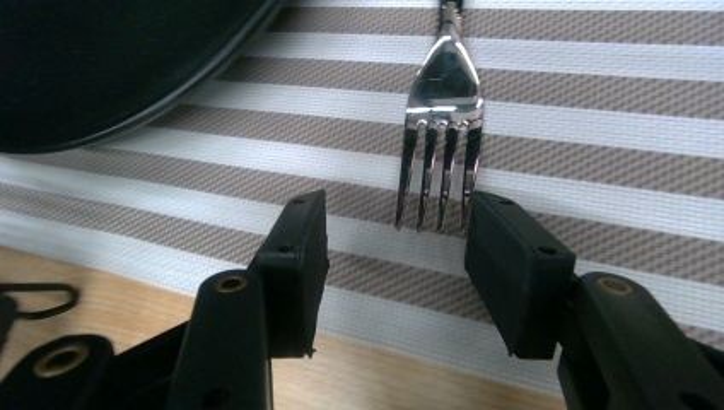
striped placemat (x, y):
(600, 171)
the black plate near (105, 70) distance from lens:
5.9 inches
